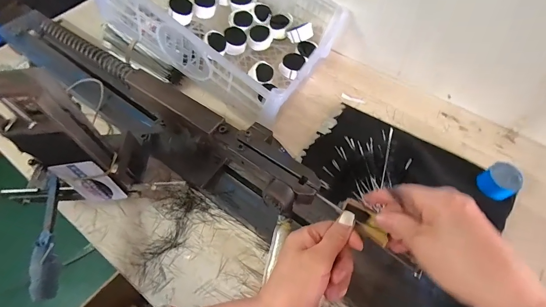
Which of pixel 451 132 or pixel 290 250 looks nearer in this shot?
pixel 290 250

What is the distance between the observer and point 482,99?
532 millimetres

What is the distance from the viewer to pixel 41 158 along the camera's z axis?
1.061 ft

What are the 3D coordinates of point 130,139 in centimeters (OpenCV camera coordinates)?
(-19.8, -1.9, 39.7)

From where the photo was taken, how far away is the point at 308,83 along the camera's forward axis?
59.9cm

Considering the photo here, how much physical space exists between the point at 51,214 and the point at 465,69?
0.702 m

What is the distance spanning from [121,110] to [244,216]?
0.305 meters

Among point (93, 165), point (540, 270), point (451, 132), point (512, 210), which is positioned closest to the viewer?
point (93, 165)

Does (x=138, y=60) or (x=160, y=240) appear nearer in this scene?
(x=160, y=240)

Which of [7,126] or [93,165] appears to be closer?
[7,126]

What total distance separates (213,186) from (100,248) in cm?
19.9

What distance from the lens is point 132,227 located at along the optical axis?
0.449m

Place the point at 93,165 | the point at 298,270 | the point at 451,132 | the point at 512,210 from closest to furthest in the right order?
the point at 298,270
the point at 93,165
the point at 512,210
the point at 451,132

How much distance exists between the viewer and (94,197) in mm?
389

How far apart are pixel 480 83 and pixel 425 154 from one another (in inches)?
6.97

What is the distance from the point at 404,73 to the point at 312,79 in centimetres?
18.6

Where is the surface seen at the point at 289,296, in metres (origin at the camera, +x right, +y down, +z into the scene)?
(0.015, 0.126, 0.251)

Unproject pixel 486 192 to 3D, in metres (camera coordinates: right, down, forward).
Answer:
(0.339, 0.062, 0.452)

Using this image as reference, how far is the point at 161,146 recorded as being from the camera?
1.500ft

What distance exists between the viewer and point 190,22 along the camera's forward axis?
0.577 meters

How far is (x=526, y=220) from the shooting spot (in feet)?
1.456

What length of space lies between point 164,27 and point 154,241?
349 millimetres

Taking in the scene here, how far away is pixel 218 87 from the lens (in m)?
0.518
